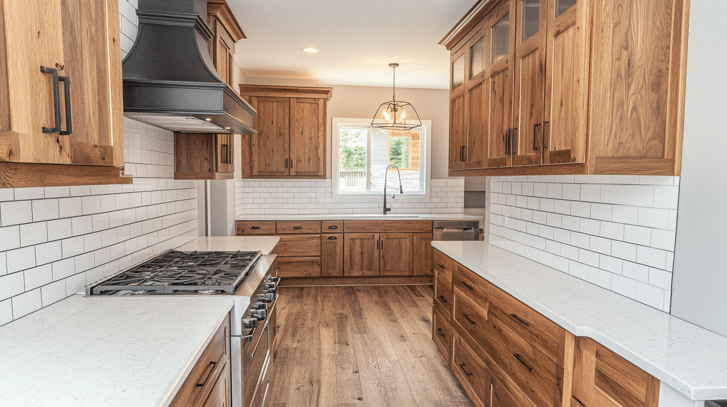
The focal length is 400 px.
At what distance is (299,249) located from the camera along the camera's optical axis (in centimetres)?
495

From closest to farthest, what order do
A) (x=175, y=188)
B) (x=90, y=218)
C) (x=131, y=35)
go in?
(x=90, y=218) → (x=131, y=35) → (x=175, y=188)

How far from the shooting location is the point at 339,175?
5.62 metres

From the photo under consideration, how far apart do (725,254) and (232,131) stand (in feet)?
8.55

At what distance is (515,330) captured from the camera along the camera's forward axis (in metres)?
1.85

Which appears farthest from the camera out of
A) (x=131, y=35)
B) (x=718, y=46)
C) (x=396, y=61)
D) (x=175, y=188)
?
(x=396, y=61)

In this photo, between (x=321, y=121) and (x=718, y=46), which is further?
(x=321, y=121)

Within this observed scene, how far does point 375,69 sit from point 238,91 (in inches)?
66.7

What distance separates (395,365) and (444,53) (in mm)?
3067

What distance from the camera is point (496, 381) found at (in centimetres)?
202

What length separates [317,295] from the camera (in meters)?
4.73

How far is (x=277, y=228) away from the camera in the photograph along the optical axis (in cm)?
491

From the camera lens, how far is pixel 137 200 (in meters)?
2.28

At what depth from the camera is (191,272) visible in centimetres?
204

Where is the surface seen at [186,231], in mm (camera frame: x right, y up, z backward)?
(-1395, -218, -3139)

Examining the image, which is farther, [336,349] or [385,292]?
[385,292]

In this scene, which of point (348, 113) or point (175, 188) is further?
point (348, 113)

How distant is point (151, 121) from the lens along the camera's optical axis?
224 centimetres

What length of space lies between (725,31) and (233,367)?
87.6 inches

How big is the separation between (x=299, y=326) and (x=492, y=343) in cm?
212

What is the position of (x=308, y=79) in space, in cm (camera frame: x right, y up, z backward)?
(-73, 166, -532)

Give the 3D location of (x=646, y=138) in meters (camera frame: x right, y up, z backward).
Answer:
(1.11, 0.25, -1.56)

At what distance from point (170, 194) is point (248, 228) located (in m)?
2.07
